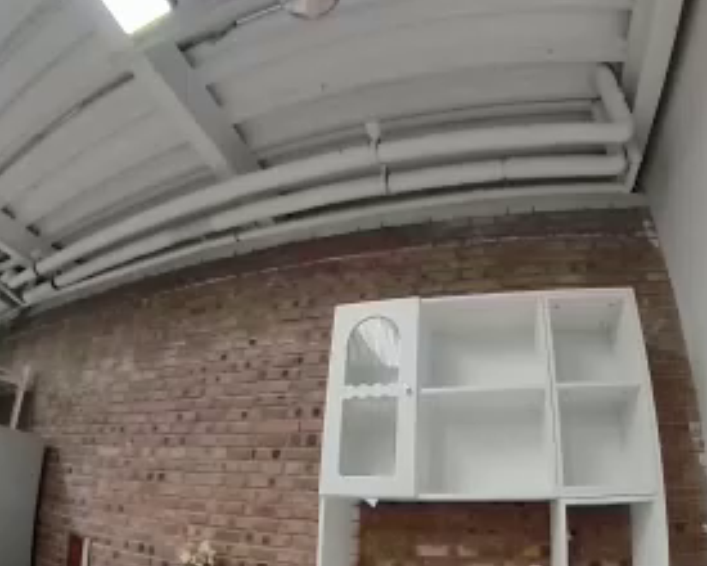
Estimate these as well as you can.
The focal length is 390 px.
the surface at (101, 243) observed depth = 2.14 m
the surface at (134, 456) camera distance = 1.81 m
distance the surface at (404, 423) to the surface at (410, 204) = 1.06 m
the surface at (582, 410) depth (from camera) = 1.12 m
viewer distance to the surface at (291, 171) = 1.72 m
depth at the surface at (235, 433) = 1.66 m
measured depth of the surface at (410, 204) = 1.80 m
